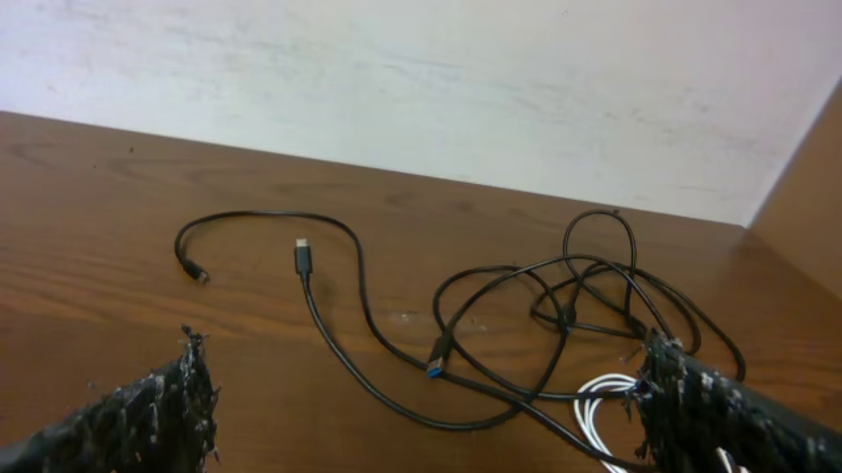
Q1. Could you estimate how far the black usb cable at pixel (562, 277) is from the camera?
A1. 44.8 cm.

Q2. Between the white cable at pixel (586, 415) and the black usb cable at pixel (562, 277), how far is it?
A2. 17.6 cm.

